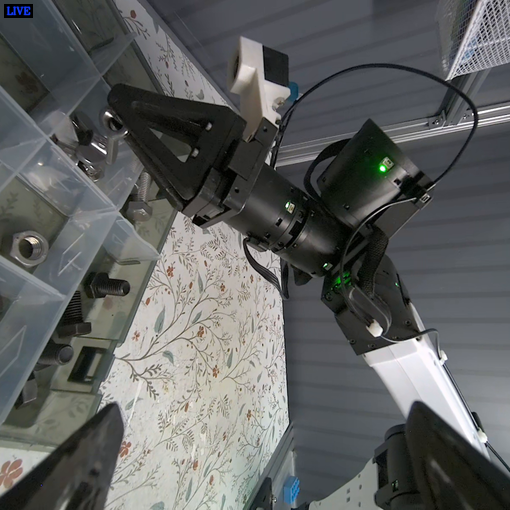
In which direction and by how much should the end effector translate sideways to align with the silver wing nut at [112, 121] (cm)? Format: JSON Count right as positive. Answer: {"right_cm": -10.4}
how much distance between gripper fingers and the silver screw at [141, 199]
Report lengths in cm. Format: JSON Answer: {"answer_cm": 27.0}
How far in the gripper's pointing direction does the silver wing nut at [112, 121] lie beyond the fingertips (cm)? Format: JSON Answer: {"answer_cm": 16.0}
